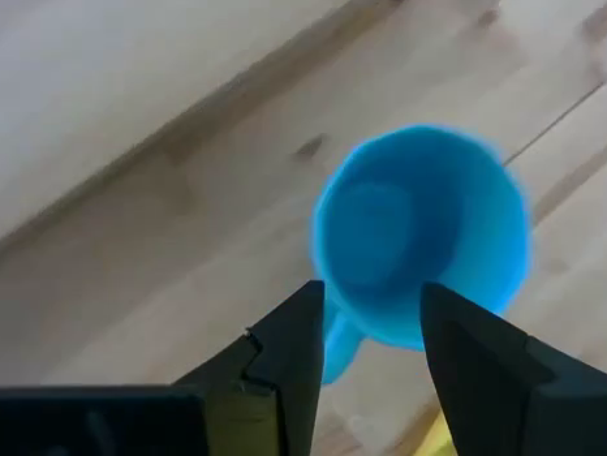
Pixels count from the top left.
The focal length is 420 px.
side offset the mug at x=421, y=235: Right 0.038m
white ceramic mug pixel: No white ceramic mug in view
